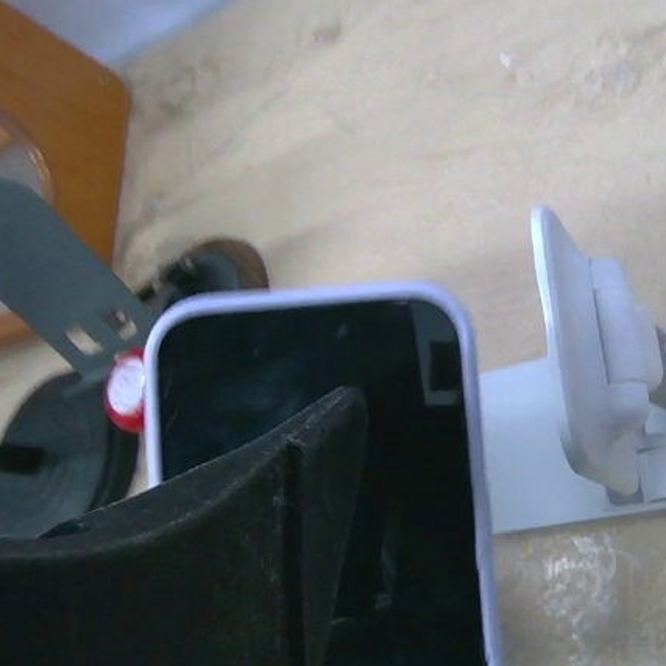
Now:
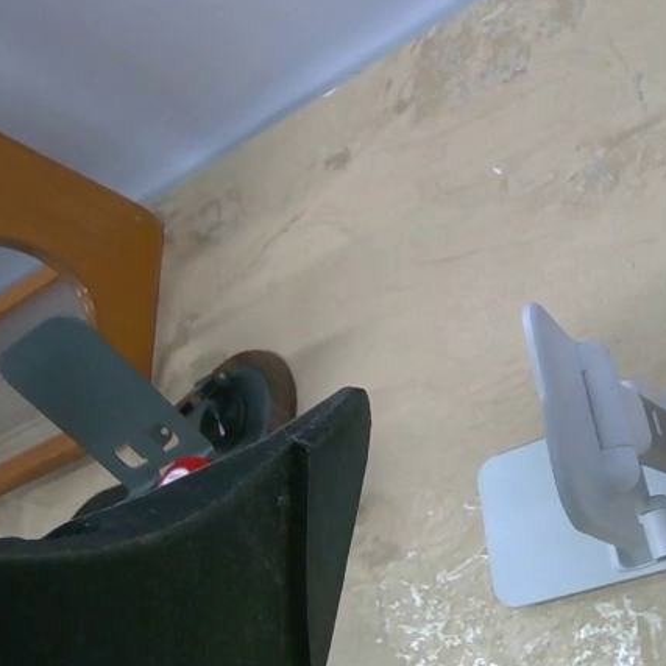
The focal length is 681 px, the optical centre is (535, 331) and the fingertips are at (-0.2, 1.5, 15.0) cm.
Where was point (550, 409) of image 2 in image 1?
[558, 337]
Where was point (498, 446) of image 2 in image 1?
[483, 364]
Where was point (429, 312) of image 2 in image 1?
[419, 213]
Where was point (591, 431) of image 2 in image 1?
[599, 362]
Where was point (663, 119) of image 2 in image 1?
out of view
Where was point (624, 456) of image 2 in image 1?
[633, 392]
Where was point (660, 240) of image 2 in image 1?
out of view
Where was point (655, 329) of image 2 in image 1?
out of view
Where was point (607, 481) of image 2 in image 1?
[612, 419]
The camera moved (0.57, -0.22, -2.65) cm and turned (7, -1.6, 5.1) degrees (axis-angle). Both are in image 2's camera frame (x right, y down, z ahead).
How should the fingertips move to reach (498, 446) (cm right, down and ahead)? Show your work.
In image 1: (483, 364)
Lens distortion: small
With the camera's turn undone = (483, 364) rotated by (-7, 1.6, -5.1) degrees = (508, 452)
Parallax in x = 508 − 498 = 10 px
Pixels from centre = 508 − 535 = -27 px
Depth = (focal length × move right − pixels from centre × move ahead) / parallax = (681 × 0.57 − (-27) × (-2.65)) / 10 = (388.17 − 71.55) / 10 = 316.62 / 10 = 31.7 cm
Right of the camera = (x − centre x) × depth / focal length = (498 − 535) × 31.7 / 681 = -1.7 cm
Down from the camera = (y − centre y) × depth / focal length = (446 − 331) × 31.7 / 681 = 5.4 cm
From the fingertips = (right, down, depth) − fingertips = (-1.7, 5.4, 31.7) − (-0.2, 1.5, 15.0) = (-1.5, 3.9, 16.7) cm
Between the fingers? no
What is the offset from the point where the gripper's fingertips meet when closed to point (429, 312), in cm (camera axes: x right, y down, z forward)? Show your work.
In image 1: (419, 213)
Lens distortion: small
With the camera's turn undone = (419, 213) rotated by (-7, 1.6, -5.1) degrees = (434, 307)
Parallax in x = 434 − 429 = 5 px, too small to triangulate
Depth ≈ 37.0 cm
Right of the camera = (x − centre x) × depth / focal length = (429 − 535) × 37.0 / 681 = -5.8 cm
Down from the camera = (y − centre y) × depth / focal length = (312 − 331) × 37.0 / 681 = -1.0 cm
From the fingertips = (right, down, depth) − fingertips = (-5.8, -1.0, 37.0) − (-0.2, 1.5, 15.0) = (-5.6, -2.5, 22.0) cm
Between the fingers? no
